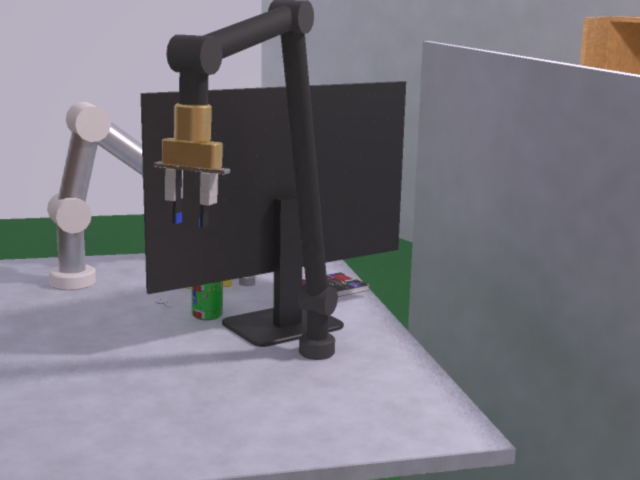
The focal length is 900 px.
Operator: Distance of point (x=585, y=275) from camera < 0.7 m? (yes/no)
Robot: No
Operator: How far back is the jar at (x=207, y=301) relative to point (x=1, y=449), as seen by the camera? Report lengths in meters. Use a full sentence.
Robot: The range offset of the jar at (x=207, y=301) beyond point (x=1, y=449) is 0.54 m.
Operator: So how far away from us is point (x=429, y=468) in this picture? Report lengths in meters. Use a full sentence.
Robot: From the lens, point (x=429, y=468) is about 1.39 m away.
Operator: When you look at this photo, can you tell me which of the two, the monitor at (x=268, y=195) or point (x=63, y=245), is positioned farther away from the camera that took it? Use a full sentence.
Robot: Seen from the camera, of the monitor at (x=268, y=195) and point (x=63, y=245) the further one is point (x=63, y=245).
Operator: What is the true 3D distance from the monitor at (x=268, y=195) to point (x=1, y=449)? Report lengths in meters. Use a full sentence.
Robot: The direct distance between the monitor at (x=268, y=195) and point (x=1, y=449) works out to 0.71 m.
